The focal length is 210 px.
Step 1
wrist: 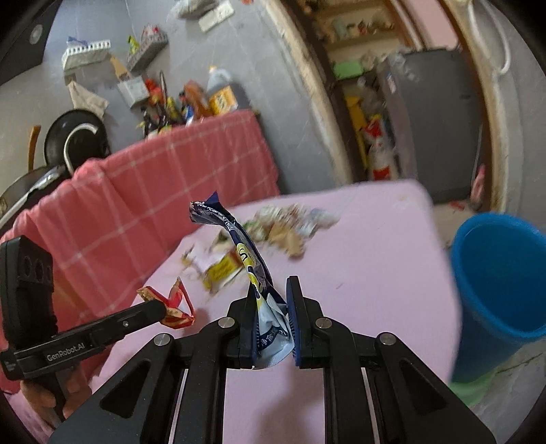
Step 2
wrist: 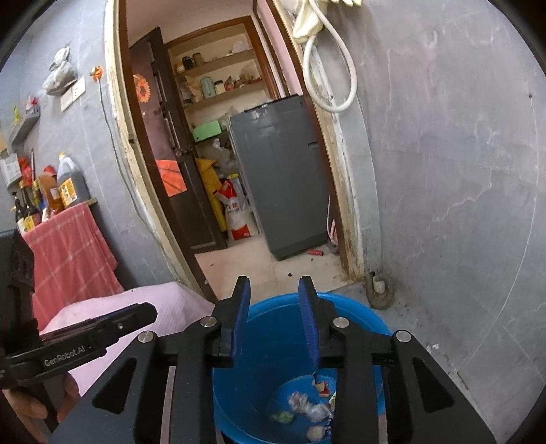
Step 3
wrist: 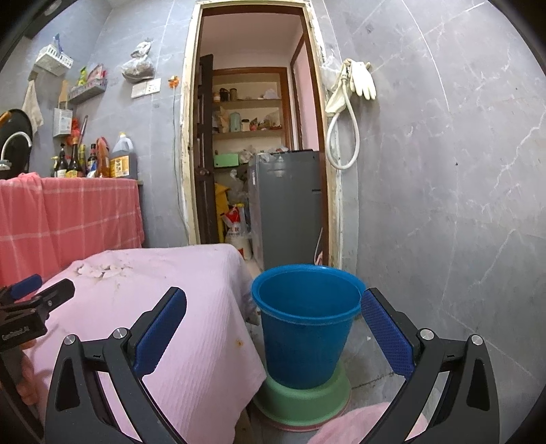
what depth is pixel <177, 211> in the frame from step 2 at 58.1 inches
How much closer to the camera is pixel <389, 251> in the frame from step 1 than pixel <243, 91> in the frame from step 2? 57.5 inches
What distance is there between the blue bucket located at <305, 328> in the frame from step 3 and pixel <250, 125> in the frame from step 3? 85.7 inches
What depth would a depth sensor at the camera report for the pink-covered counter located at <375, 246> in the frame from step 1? 7.9 inches
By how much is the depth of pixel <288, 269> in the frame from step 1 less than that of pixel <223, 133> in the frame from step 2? 50.8 inches
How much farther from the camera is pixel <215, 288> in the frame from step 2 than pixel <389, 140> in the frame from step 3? 19.8 inches
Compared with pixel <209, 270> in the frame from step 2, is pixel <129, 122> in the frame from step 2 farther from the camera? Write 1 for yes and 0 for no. 0
